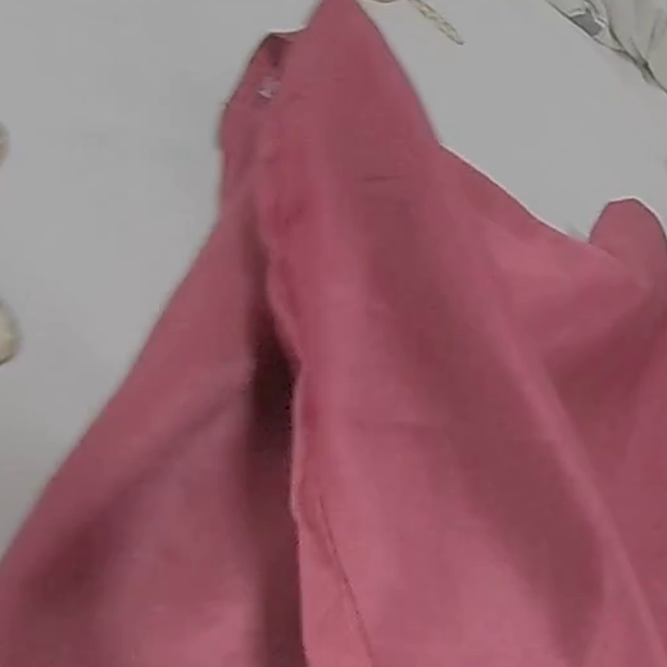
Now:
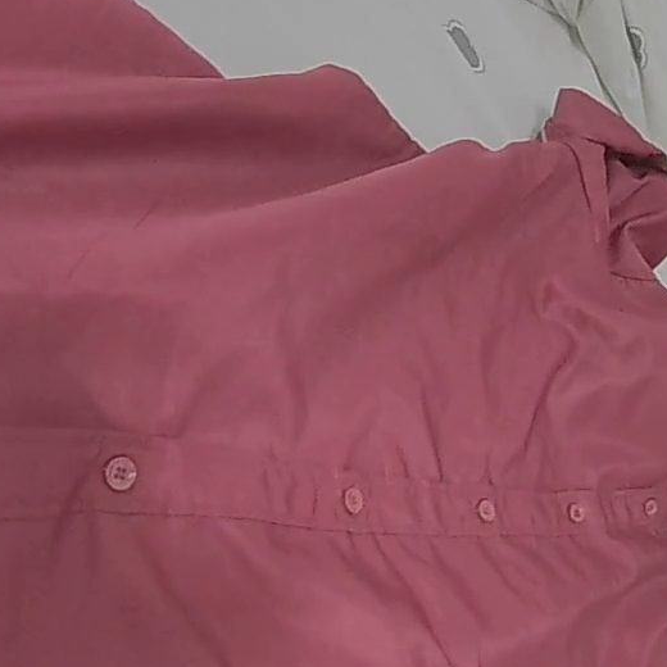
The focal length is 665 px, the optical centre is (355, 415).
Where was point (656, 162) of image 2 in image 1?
out of view
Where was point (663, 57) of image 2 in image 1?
out of view
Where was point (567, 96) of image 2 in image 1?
out of view
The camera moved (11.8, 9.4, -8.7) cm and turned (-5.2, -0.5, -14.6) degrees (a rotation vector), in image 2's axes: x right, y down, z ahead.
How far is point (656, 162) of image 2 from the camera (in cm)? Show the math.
Same point in image 1: out of view, so can't triangulate
Depth by eye ~ 47.7 cm
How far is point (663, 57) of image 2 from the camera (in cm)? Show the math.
Same point in image 1: out of view, so can't triangulate
Depth by eye ~ 57.3 cm
